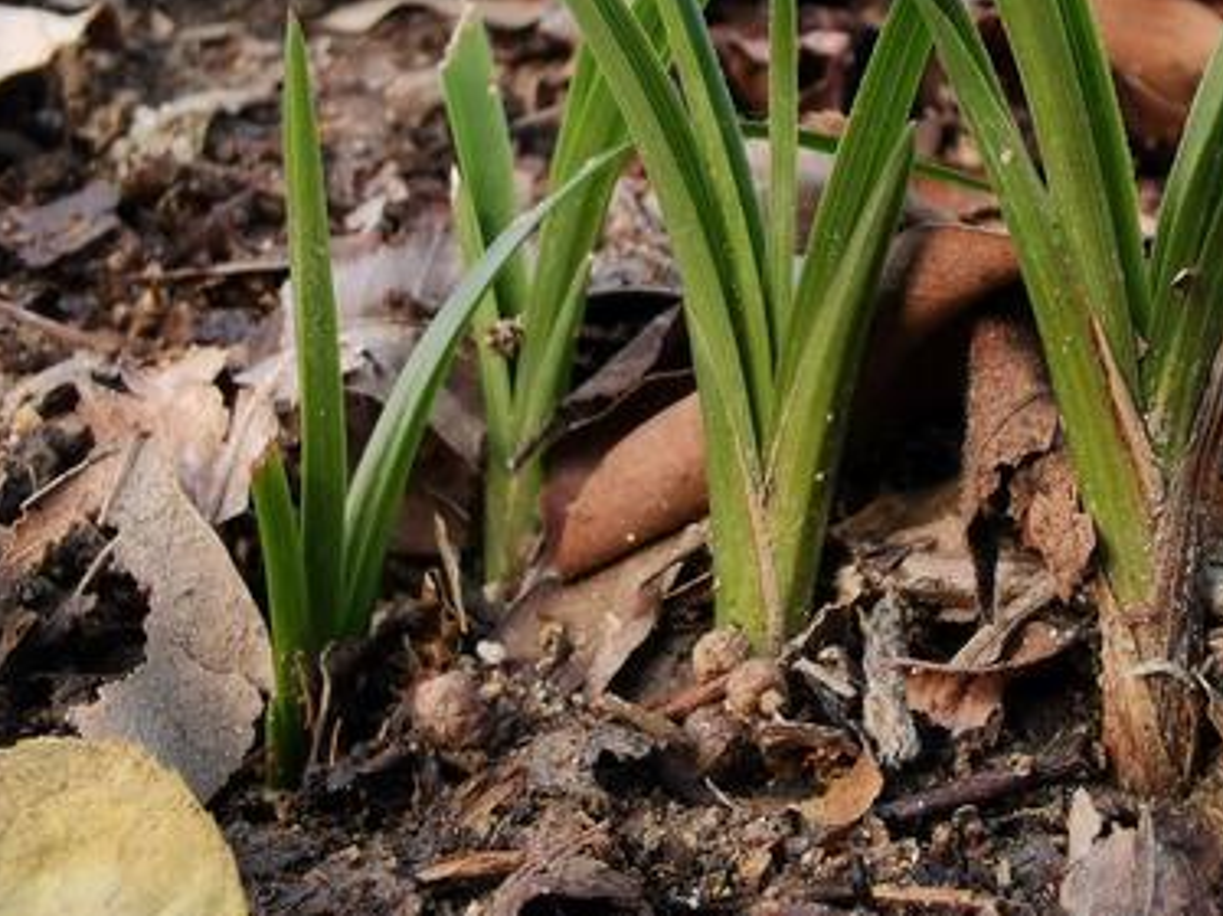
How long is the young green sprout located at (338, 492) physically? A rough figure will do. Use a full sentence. Physically, the young green sprout located at (338, 492) is about 7 centimeters in length.
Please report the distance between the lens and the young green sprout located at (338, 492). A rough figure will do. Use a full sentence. The young green sprout located at (338, 492) appears at a camera distance of 24 centimeters.
